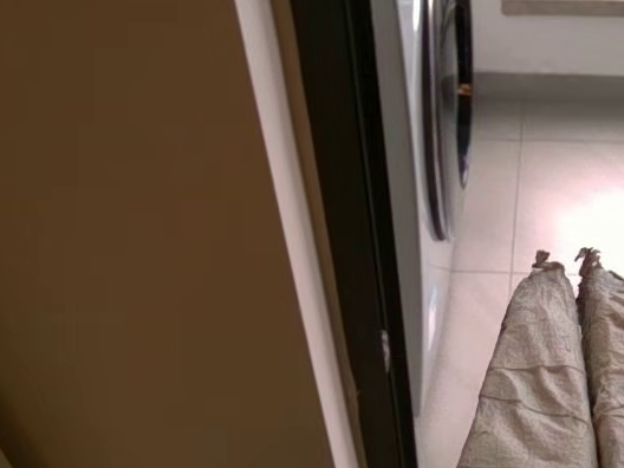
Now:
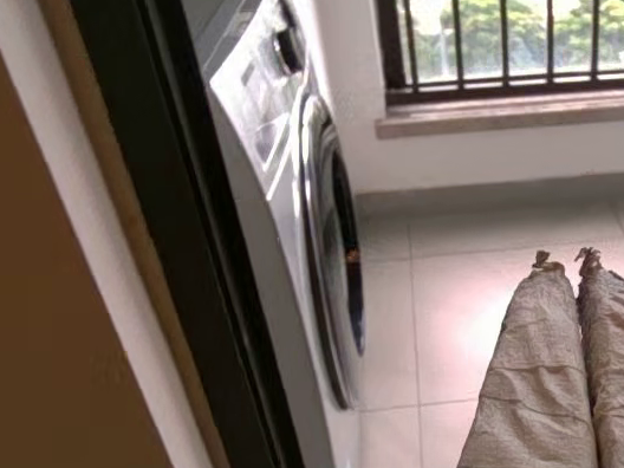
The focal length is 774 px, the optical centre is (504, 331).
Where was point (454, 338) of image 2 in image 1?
[555, 217]
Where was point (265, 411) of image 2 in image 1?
[364, 122]
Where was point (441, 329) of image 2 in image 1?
[543, 207]
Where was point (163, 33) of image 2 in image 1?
out of view
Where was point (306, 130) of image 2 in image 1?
out of view
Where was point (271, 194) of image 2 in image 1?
out of view
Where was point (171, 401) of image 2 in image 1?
[271, 65]
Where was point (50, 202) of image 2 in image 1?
out of view
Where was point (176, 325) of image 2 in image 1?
out of view
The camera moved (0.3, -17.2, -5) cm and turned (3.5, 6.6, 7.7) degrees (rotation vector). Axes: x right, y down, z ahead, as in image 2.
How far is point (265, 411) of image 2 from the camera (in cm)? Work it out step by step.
Same point in image 1: (364, 122)
Lens distortion: small
Corrected for the turn = (364, 122) rotated by (-3.5, -6.6, -7.7) degrees = (248, 193)
Shift in y = 193 - 411 = -218 px
Pixels from centre = 193 - 331 = -138 px
Depth = (focal length × move down - pixels from centre × move ahead) / shift = (774 × (-17.2) - (-138) × (-5)) / (-218) = (-13312.8 - 690) / (-218) = -14002.8 / (-218) = 64.2 cm
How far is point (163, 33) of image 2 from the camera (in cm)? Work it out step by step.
Same point in image 1: out of view, so can't triangulate
Depth by eye ≈ 45.1 cm
